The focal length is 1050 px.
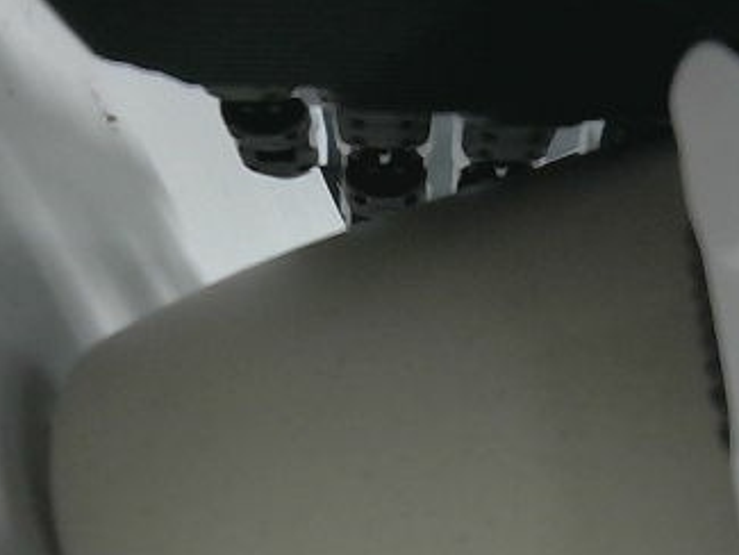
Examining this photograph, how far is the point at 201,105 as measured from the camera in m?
0.35

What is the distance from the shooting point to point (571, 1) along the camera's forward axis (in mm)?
86

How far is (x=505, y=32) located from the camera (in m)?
0.09

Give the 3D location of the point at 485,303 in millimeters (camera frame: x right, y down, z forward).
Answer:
(12, 3, 112)

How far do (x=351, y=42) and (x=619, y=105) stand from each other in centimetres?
2.7

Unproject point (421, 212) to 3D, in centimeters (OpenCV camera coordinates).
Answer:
(0.6, -0.8, 12.7)

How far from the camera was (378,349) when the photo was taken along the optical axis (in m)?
0.12

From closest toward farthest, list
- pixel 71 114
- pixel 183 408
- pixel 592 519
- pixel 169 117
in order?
pixel 592 519 → pixel 183 408 → pixel 71 114 → pixel 169 117

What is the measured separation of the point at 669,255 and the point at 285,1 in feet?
0.15

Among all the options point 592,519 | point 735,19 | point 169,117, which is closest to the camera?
point 735,19

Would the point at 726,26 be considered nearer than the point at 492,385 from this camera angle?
Yes

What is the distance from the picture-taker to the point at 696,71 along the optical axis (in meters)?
0.08

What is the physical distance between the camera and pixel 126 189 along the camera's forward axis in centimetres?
24.4

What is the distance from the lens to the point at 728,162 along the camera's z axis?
8.0 cm

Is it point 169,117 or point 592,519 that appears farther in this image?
point 169,117

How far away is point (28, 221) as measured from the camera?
0.610 feet

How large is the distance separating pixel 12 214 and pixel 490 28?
0.12 m

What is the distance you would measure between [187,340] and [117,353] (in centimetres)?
1.5

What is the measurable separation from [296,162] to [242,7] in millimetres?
89

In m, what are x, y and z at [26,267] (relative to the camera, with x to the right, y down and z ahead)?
(-0.057, -0.002, 0.177)

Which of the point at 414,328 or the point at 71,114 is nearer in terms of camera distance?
the point at 414,328

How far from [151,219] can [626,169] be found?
0.16 metres

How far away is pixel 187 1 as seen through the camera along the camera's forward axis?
8.8 centimetres
